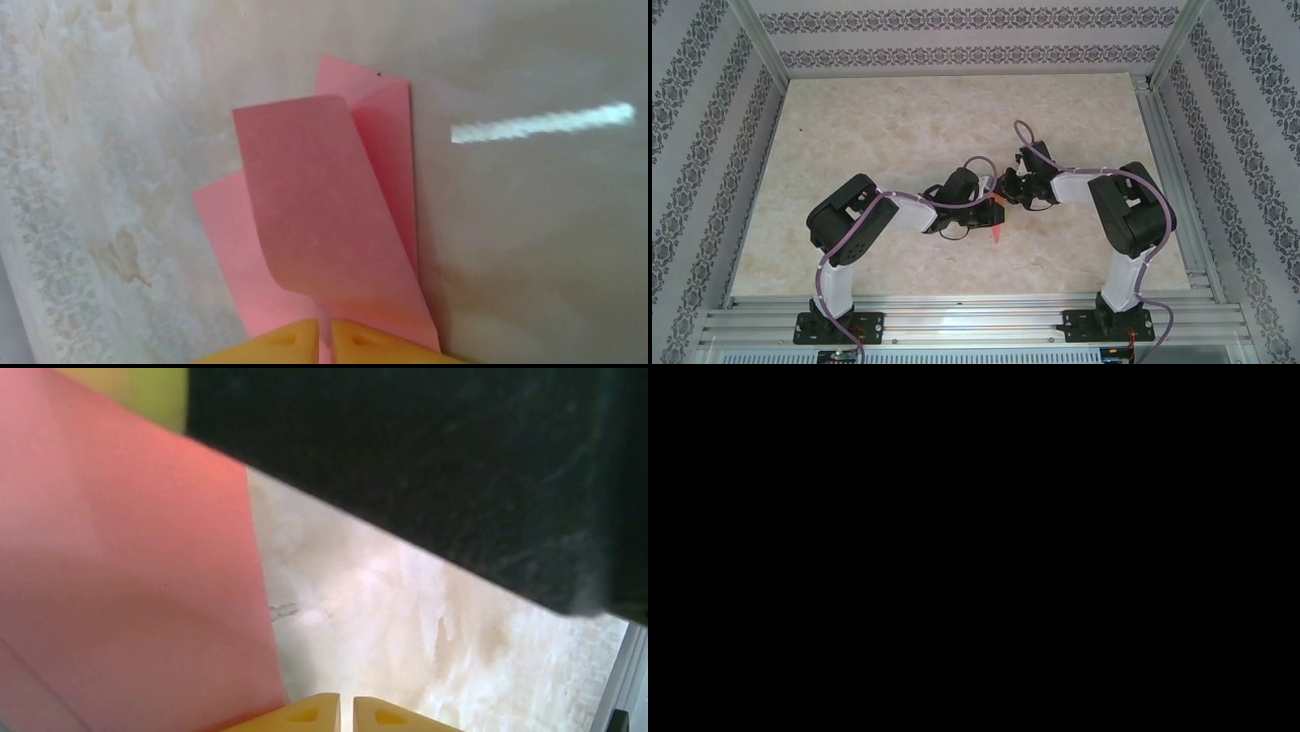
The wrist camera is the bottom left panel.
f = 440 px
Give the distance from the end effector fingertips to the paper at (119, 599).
52 millimeters

